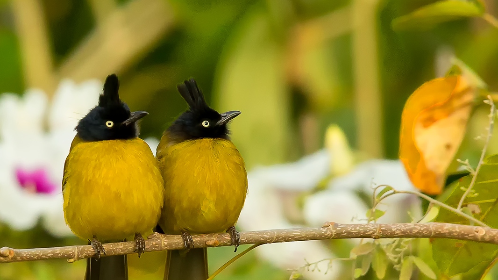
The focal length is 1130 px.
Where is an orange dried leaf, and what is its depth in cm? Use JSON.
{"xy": [434, 129], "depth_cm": 75.4}
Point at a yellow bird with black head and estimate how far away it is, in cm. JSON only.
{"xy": [110, 197], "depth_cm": 82.9}
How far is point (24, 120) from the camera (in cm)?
98.1
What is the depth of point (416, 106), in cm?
74.8
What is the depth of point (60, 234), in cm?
90.8
